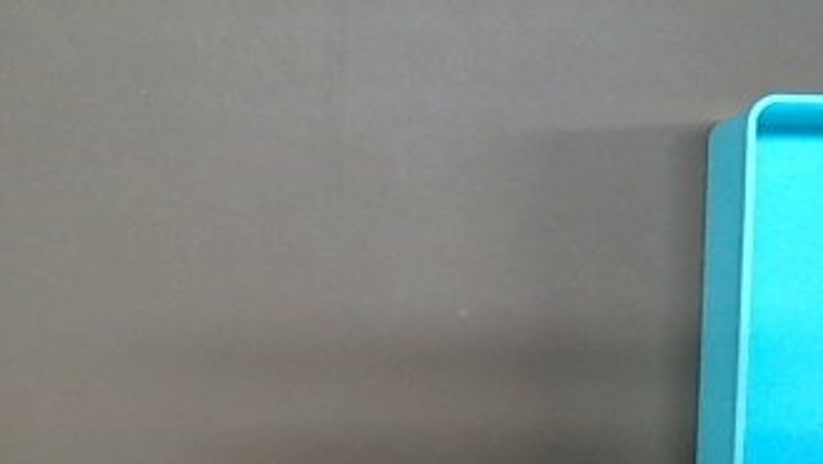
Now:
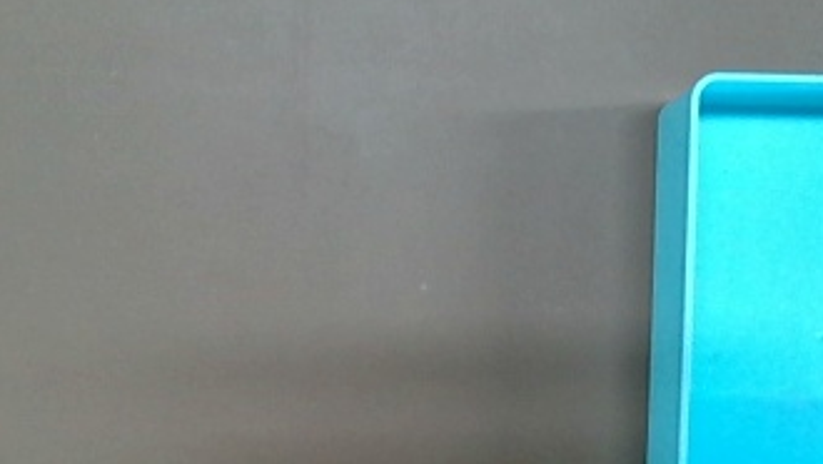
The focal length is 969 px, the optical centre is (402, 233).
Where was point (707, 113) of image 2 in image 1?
[764, 134]
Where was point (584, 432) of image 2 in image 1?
out of view
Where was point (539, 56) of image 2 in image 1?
[585, 73]
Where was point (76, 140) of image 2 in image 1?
[105, 161]
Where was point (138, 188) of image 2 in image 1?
[168, 209]
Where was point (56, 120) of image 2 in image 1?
[85, 140]
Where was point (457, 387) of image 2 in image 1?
[497, 418]
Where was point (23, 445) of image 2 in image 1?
out of view
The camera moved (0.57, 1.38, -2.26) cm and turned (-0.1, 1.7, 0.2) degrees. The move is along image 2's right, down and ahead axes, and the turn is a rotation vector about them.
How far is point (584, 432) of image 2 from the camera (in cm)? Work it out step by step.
Match in image 1: out of view, so can't triangulate
Estimated depth ≈ 62.6 cm
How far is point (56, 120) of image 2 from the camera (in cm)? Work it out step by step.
Match in image 1: (85, 140)
Lens distortion: small
Without the rotation = (85, 140) rotated by (0.1, -1.7, -0.2) degrees = (52, 138)
Disparity in y = 138 - 120 = 18 px
Pixels from centre = 138 - 233 = -95 px
Depth = (focal length × move down - pixels from centre × move ahead) / disparity = (969 × 1.38 - (-95) × (-2.26)) / 18 = (1337.22 - 214.7) / 18 = 1122.52 / 18 = 62.4 cm
